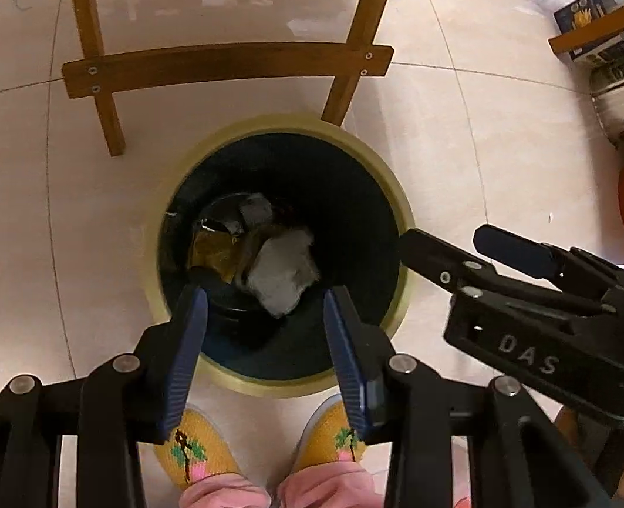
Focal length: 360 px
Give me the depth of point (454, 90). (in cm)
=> 61.5 centimetres
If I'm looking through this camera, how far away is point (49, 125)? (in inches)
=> 15.4 inches
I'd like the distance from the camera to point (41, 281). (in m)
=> 0.397 metres
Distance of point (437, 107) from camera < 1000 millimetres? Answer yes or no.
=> yes
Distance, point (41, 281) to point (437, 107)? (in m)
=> 0.708 metres
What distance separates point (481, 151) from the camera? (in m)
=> 0.635 metres
